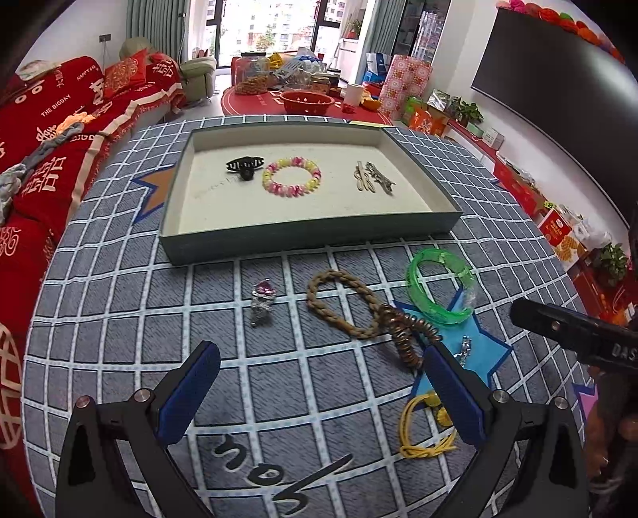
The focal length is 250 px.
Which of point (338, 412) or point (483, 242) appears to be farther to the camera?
point (483, 242)

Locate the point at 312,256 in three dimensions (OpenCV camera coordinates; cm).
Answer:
(-0.8, -1.3, 20.5)

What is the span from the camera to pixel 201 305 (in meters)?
0.163

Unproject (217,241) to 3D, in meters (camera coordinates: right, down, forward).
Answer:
(-0.077, -0.023, 0.170)

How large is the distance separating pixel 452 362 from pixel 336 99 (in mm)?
1212

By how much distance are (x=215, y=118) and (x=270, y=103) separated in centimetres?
57.2

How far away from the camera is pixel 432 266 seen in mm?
222

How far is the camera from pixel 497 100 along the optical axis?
1.277 metres

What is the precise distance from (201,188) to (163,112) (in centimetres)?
191.6

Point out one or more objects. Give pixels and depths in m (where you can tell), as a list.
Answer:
- yellow tasselled cord [423, 430]
- green bangle [439, 291]
- pink-and-yellow beaded bracelet [292, 175]
- small silver brooch [465, 349]: 0.162 m
- shallow grey-green tray [311, 233]: 0.195 m
- brown coil hair tie [406, 335]

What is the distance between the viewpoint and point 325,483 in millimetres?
107

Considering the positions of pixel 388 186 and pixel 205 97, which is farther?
pixel 205 97

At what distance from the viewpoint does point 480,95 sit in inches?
60.20

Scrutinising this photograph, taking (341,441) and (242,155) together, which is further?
(242,155)

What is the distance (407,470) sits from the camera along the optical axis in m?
0.115

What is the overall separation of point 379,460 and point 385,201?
25.1 centimetres

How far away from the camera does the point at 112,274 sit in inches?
6.33

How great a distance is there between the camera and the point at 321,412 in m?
0.135
